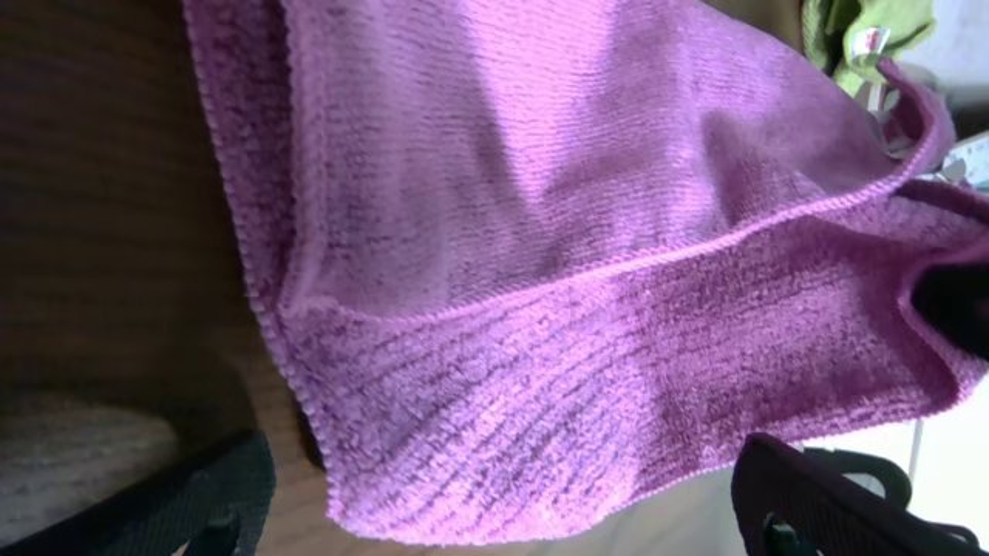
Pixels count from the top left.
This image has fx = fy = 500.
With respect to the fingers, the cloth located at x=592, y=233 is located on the right.
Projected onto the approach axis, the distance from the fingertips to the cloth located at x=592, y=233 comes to 7 centimeters.
